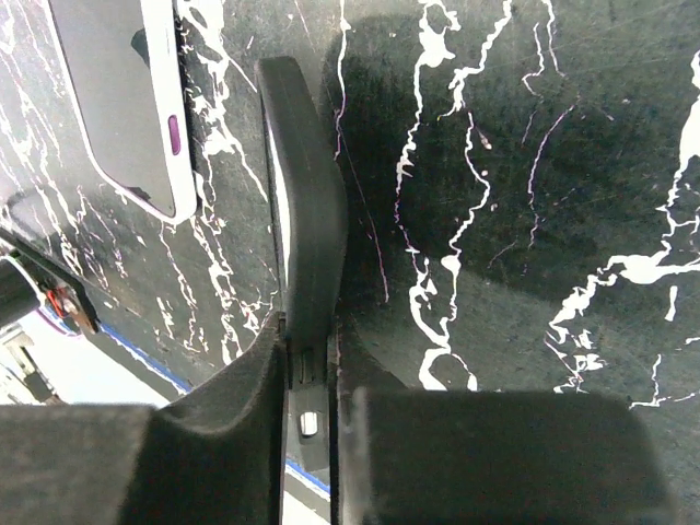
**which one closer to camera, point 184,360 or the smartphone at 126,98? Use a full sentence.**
In the depth comparison of point 184,360 and the smartphone at 126,98, the closer one is the smartphone at 126,98.

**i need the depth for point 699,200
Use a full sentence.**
Point 699,200 appears at a camera distance of 11.1 centimetres.

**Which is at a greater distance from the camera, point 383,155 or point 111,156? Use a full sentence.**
Between point 383,155 and point 111,156, the greater distance from the camera belongs to point 111,156.

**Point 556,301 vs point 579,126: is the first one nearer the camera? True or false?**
false

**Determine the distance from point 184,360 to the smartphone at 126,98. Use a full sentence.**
Between point 184,360 and the smartphone at 126,98, the distance is 23.4 centimetres.

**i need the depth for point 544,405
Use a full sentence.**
Seen from the camera, point 544,405 lies at a depth of 3.5 centimetres.

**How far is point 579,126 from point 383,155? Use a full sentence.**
Taking depth into account, point 579,126 and point 383,155 are 5.9 centimetres apart.

